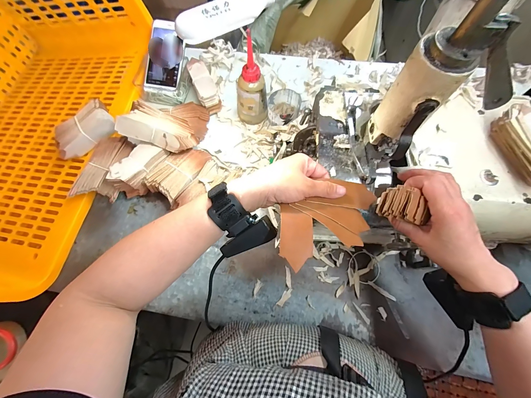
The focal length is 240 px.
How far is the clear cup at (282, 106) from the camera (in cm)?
51.1
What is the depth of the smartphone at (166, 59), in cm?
51.4
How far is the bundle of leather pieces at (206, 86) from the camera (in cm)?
50.6
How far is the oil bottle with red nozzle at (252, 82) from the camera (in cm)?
45.8
